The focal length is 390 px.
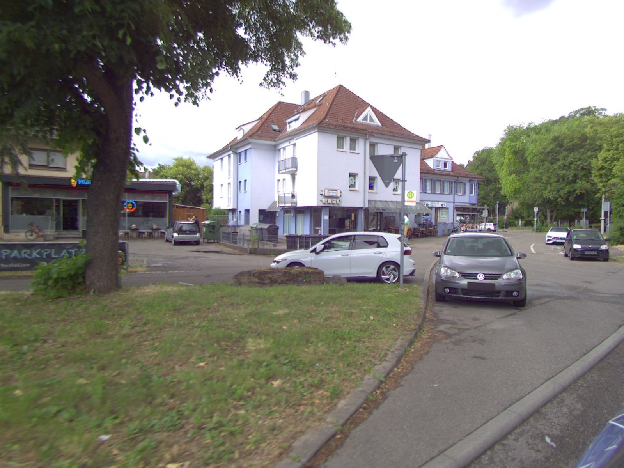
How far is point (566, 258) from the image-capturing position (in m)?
18.6

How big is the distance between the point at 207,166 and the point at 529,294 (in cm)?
4676

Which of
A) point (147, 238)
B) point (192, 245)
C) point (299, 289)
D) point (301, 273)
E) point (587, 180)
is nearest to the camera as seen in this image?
point (299, 289)

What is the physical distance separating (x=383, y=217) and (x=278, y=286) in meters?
41.8

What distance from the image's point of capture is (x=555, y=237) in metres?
30.7

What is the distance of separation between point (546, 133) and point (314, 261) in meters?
79.0

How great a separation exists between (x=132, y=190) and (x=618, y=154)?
4009 centimetres

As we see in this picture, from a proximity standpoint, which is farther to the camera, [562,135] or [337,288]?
[562,135]

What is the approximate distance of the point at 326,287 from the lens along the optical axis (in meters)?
7.76

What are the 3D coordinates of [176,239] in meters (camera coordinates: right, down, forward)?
(-8.40, 0.34, 23.95)

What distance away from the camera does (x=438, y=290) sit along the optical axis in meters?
8.20

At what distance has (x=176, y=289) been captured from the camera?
26.0ft

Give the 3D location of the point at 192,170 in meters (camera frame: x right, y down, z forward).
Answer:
(-15.22, -7.74, 48.96)

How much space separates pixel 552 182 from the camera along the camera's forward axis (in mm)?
60330

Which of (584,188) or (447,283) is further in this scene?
(584,188)

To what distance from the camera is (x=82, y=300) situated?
6.53 meters

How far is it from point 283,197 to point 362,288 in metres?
27.0

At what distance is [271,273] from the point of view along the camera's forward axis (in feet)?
29.4

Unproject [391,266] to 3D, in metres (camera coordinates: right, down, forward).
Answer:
(2.19, 0.86, 10.72)

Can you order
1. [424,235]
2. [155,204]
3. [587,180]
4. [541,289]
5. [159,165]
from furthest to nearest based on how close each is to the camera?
[587,180]
[159,165]
[424,235]
[155,204]
[541,289]

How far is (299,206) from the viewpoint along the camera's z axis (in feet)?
112

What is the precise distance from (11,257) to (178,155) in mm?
41574

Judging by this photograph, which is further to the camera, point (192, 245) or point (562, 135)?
point (562, 135)
